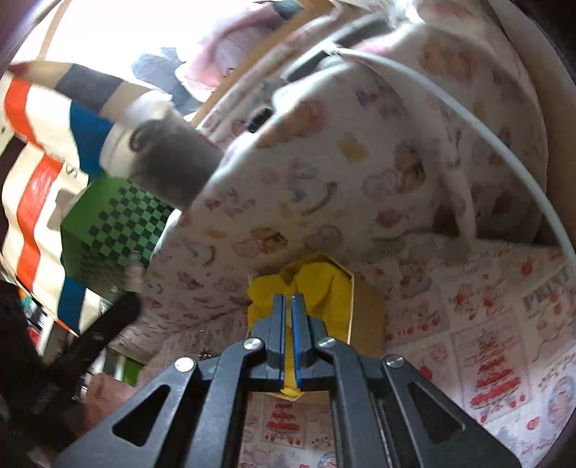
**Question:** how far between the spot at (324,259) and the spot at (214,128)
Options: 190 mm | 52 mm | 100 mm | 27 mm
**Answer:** 190 mm

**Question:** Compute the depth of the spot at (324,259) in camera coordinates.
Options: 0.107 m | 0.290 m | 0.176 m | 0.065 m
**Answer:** 0.176 m

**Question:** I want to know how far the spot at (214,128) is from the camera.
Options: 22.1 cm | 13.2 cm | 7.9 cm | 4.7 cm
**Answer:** 22.1 cm

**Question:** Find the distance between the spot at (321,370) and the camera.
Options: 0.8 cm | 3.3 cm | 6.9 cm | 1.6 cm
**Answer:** 6.9 cm

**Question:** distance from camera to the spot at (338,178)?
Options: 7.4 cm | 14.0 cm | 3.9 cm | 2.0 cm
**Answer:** 14.0 cm

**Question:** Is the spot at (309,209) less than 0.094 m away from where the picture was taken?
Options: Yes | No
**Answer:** No

